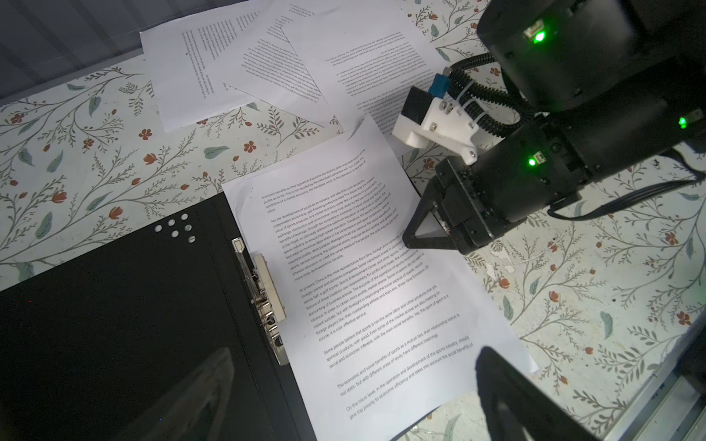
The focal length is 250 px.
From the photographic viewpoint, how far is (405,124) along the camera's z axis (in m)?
0.242

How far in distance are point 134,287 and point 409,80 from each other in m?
0.440

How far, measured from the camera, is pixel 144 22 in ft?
1.301

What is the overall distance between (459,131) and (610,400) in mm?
296

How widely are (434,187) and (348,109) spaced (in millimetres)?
203

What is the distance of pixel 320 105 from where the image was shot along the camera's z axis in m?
0.364

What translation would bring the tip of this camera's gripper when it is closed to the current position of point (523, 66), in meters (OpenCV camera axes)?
(0.094, -0.130, 0.041)

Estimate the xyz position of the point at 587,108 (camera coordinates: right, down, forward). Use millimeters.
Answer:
(140, -63, 148)

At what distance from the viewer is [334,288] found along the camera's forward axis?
0.275 meters

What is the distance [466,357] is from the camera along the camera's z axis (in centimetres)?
25.7

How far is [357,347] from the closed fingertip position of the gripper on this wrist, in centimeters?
17.7

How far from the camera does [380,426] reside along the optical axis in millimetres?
234

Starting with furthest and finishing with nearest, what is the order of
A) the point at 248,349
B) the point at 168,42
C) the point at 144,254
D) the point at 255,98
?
the point at 168,42
the point at 255,98
the point at 144,254
the point at 248,349

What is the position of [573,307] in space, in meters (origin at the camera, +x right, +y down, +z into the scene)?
(0.248, 0.092, 0.279)

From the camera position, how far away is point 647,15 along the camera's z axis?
10.5 cm

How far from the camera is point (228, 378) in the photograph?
93mm

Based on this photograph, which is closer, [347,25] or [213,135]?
[213,135]

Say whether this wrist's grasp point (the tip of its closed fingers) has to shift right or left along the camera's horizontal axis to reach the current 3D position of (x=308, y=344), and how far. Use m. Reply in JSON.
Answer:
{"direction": "left", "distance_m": 0.045}

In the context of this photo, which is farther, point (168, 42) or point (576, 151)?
point (168, 42)

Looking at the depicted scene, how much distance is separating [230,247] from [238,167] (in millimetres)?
101

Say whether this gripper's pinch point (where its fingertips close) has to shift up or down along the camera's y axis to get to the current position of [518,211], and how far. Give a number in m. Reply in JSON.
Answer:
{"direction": "up", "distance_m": 0.057}

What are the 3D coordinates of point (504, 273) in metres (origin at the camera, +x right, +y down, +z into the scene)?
(0.176, 0.058, 0.289)

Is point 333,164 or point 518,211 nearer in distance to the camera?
point 518,211

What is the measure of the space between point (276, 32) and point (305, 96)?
0.142 metres

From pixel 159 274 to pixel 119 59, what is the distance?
350 mm

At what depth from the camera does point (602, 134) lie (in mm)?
145

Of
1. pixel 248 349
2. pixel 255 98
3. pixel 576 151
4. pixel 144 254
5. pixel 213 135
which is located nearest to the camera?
pixel 576 151
